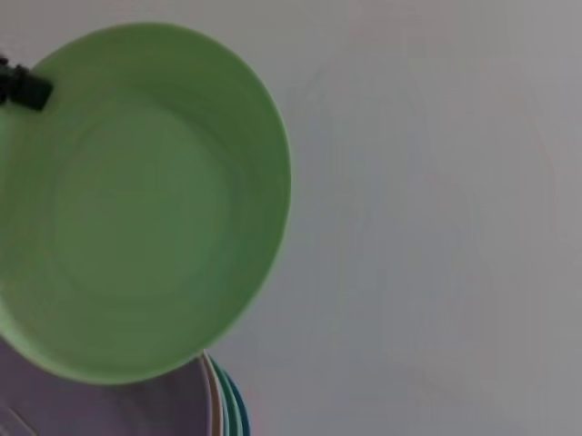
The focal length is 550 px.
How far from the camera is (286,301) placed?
555 millimetres

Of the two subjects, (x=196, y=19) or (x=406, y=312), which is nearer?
(x=406, y=312)

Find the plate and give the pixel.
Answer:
(137, 200)

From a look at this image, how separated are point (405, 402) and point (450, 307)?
0.333 ft

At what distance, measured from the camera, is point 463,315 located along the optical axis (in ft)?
1.751

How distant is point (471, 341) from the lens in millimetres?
523

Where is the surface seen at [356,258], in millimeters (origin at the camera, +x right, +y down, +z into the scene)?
(62, 40, 566)

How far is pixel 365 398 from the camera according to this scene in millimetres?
511

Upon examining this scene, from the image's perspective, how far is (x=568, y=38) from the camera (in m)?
0.622

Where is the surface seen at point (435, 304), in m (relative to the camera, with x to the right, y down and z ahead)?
(0.135, 0.084, 0.540)

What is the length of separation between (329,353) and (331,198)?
0.164 m

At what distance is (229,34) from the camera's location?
0.650 metres

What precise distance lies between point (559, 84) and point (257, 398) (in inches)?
18.18

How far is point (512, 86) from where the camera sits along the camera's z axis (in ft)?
2.012

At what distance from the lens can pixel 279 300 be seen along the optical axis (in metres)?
0.556

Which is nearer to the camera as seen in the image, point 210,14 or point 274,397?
point 274,397

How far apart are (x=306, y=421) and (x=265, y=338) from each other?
86mm
